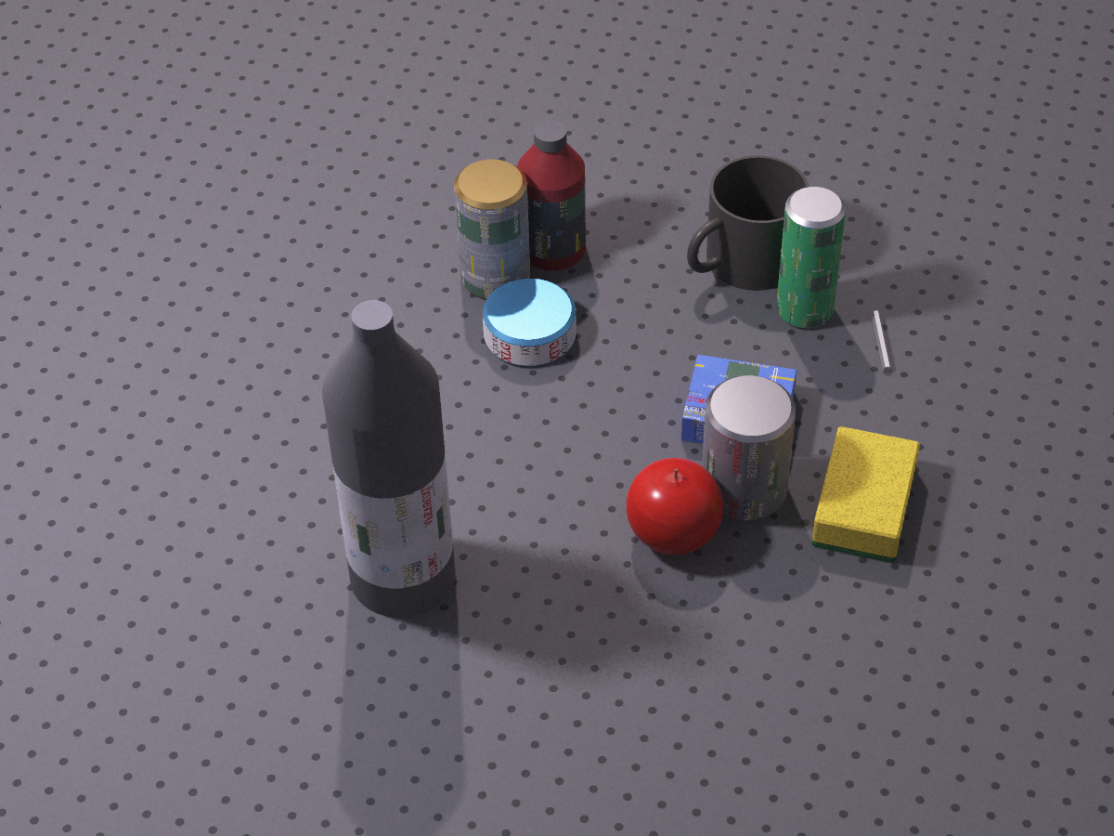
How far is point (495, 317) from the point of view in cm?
189.2

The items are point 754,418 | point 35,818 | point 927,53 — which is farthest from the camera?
point 927,53

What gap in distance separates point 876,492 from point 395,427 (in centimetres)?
44.1

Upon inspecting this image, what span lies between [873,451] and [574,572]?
27.6 centimetres

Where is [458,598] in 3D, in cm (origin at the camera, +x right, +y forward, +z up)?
(-8.2, 172.8, -14.9)

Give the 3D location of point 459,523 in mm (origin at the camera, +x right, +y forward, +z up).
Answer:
(-83, 1780, -90)

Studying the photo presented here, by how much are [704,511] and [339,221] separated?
0.53m

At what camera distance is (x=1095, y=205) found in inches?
79.78

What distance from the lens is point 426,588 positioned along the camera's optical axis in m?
1.70

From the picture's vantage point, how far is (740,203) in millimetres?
1992

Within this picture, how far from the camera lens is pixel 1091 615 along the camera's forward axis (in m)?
1.71

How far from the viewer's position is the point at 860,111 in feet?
6.96

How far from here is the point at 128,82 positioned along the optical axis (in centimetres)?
217.3

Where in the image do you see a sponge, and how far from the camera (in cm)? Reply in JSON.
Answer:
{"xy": [865, 494], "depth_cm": 174.8}

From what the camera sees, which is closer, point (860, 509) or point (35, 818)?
point (35, 818)

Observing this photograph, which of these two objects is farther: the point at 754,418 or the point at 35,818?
the point at 754,418

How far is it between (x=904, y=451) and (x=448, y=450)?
15.52 inches

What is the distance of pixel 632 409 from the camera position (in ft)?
6.11
